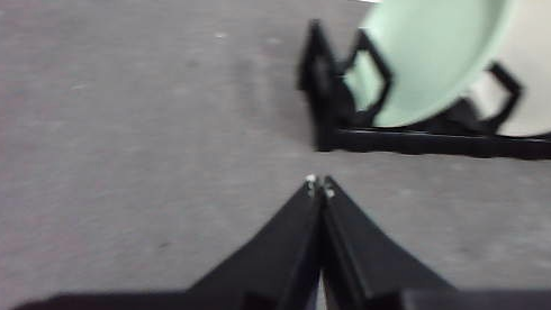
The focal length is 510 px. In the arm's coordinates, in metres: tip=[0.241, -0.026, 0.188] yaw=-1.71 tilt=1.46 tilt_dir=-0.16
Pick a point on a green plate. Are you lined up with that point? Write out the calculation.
Green plate: pixel (441, 32)
Where the gripper would land if lowered vertically: below the image
Error right in the image ≈ 0.131 m
Error up in the image ≈ 0.357 m
Image right, in the arm's axes = (cos(yaw), sin(yaw)) = (cos(-1.71), sin(-1.71)) = (-0.139, -0.990)
Image up, in the arm's axes = (-sin(yaw), cos(yaw)) = (0.990, -0.139)
Move = error right * image right + error up * image up = 0.131 * (-0.139, -0.990) + 0.357 * (0.990, -0.139) = (0.335, -0.179) m
New position = tip + move = (0.241, -0.026) + (0.335, -0.179) = (0.576, -0.205) m
Distance to move = sqrt(0.335^2 + (-0.179)^2) = 0.380 m
Lined up (within 0.02 m)? 0.380 >= 0.02, so no
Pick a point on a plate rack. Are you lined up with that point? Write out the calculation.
Plate rack: pixel (480, 145)
Where the gripper would land if lowered vertically: below the image
Error right in the image ≈ 0.192 m
Error up in the image ≈ 0.315 m
Image right, in the arm's axes = (cos(yaw), sin(yaw)) = (cos(-1.71), sin(-1.71)) = (-0.139, -0.990)
Image up, in the arm's axes = (-sin(yaw), cos(yaw)) = (0.990, -0.139)
Move = error right * image right + error up * image up = 0.192 * (-0.139, -0.990) + 0.315 * (0.990, -0.139) = (0.285, -0.234) m
New position = tip + move = (0.241, -0.026) + (0.285, -0.234) = (0.526, -0.260) m
Distance to move = sqrt(0.285^2 + (-0.234)^2) = 0.369 m
Lined up (within 0.02 m)? 0.369 >= 0.02, so no
